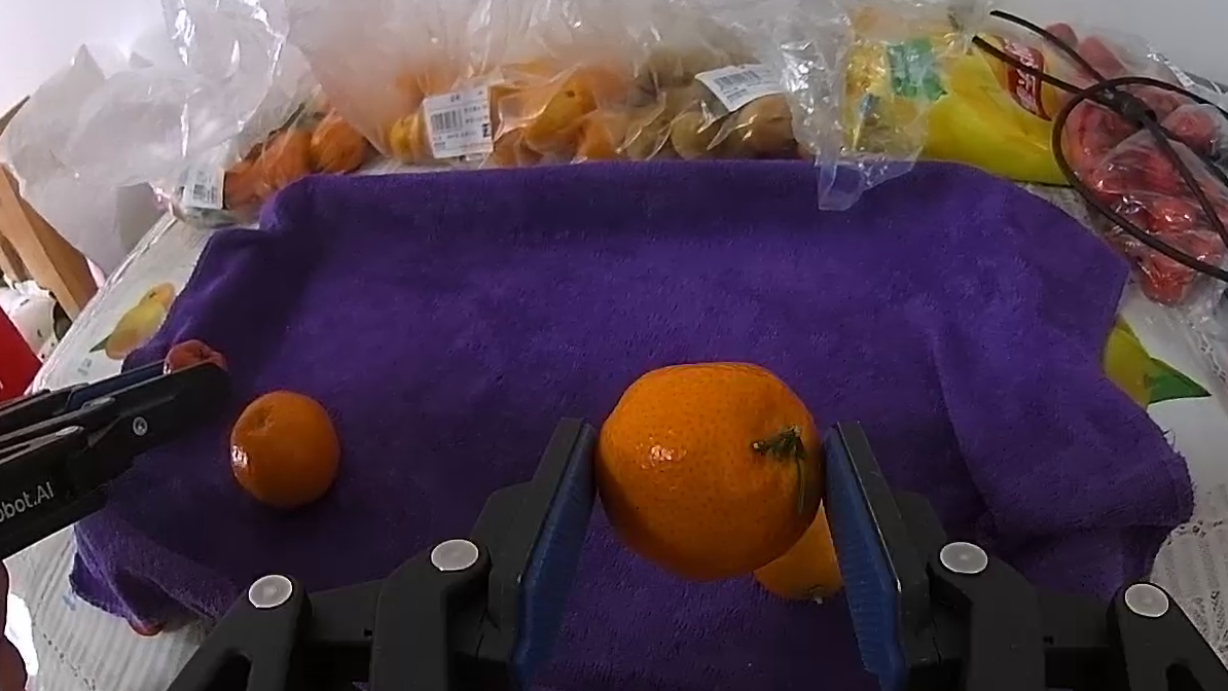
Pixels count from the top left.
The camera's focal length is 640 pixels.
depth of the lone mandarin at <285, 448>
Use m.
0.165 metres
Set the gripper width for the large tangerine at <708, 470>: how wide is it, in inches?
1.5 inches
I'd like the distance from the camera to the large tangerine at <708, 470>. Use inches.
3.7 inches
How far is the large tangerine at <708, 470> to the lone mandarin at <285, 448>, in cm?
15.6 centimetres
